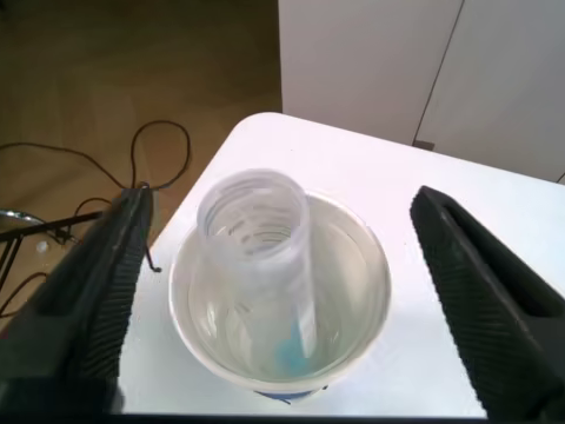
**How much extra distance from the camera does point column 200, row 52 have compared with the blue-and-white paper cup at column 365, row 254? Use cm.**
roughly 153.3 cm

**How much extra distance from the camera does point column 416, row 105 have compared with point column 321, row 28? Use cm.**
roughly 18.2 cm

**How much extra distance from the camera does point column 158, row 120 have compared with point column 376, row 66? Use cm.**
roughly 44.4 cm

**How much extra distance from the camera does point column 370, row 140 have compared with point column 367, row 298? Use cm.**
roughly 15.9 cm

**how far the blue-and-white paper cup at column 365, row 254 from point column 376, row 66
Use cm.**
roughly 96.4 cm

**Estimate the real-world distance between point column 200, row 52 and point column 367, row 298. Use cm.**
roughly 175.9 cm

